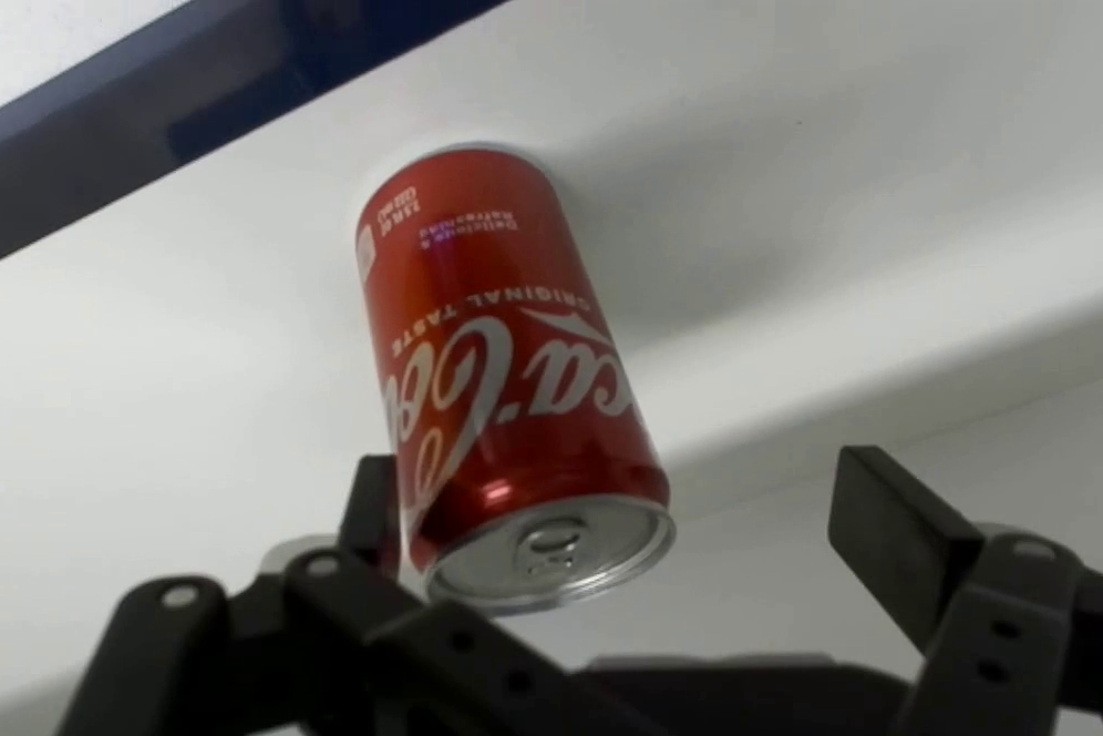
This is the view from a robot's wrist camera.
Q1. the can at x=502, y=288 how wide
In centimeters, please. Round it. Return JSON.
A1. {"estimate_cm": 6}

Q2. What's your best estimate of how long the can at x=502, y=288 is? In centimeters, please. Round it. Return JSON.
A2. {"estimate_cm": 11}

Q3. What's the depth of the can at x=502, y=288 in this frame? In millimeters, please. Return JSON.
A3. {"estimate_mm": 183}

